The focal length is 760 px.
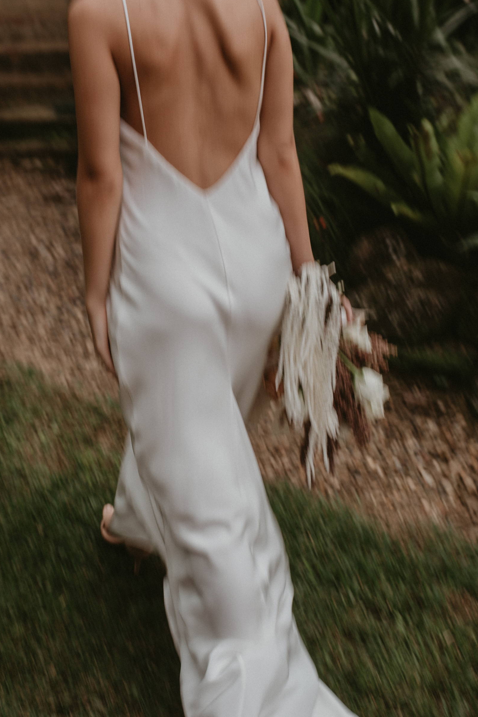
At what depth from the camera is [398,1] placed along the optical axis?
14.5 feet

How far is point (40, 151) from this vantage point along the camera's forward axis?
19.8 ft

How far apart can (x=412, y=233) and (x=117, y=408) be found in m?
1.76

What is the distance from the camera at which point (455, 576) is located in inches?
106

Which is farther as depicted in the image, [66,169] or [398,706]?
[66,169]

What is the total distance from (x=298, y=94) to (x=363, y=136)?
519 mm

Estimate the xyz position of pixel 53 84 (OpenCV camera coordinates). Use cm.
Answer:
(-151, -224, 616)

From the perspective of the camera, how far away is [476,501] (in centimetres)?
316

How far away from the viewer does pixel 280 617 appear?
191cm

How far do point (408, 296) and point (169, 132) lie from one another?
87.6 inches

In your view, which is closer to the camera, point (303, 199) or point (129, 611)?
point (303, 199)

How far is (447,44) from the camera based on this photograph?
442cm

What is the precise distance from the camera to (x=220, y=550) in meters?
1.82

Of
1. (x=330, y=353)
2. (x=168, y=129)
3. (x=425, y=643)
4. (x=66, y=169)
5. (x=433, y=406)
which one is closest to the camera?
(x=168, y=129)

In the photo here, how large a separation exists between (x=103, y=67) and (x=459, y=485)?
234 centimetres

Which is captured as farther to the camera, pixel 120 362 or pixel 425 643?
pixel 425 643

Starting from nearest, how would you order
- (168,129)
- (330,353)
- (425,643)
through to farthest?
(168,129), (330,353), (425,643)

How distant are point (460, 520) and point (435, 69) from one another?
2506 mm

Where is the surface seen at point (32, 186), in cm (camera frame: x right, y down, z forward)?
(-154, -129, 566)

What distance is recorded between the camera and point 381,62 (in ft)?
13.8

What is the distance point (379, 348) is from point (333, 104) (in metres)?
2.73

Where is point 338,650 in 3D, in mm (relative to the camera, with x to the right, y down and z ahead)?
(311, 917, 2414)

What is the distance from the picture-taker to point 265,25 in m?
1.77
